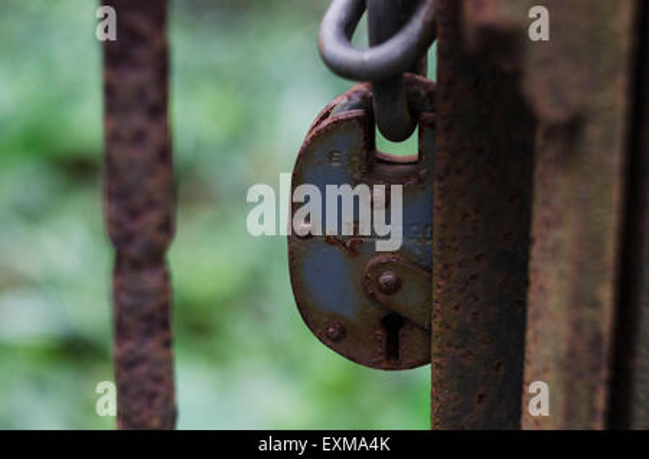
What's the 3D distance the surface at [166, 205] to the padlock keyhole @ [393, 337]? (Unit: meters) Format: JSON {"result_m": 0.117}
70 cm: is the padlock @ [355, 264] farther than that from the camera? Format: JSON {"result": false}
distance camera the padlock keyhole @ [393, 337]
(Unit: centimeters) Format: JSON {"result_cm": 45.0}
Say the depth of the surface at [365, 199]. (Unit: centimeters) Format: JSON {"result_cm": 43.0}
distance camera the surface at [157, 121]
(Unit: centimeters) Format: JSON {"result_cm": 35.5}
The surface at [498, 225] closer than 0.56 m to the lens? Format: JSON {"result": true}
